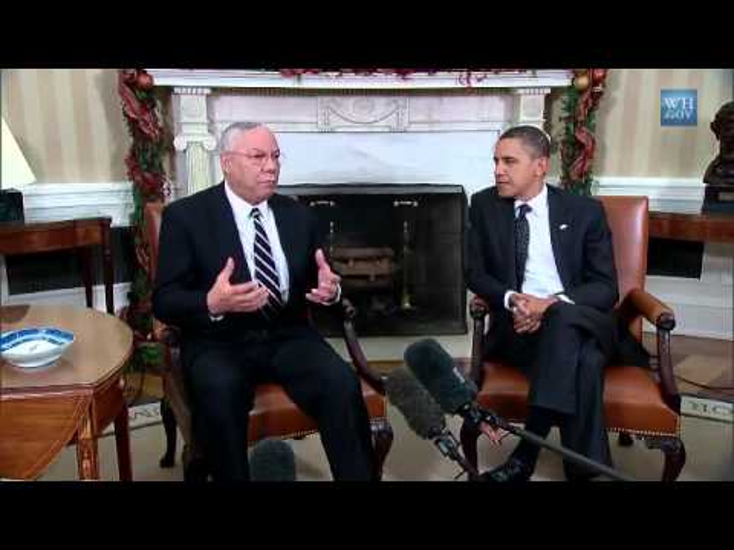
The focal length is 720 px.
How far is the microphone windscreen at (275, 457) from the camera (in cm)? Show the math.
Edges: (248, 460), (295, 460)
Actual span across the line of sight ~ 5.7 cm
Span in the image = 295 - 248 = 47 px
Depth = focal length * actual span / span in the image = 720 * 5.7 / 47 = 87.3 cm
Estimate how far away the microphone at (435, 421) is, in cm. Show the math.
Edges: (389, 372), (473, 478)
Actual span across the line of sight ~ 16.0 cm
Span in the image = sqrt((473 - 389)**2 + (478 - 372)**2) = 135 px
Depth = focal length * actual span / span in the image = 720 * 16.0 / 135 = 85.3 cm
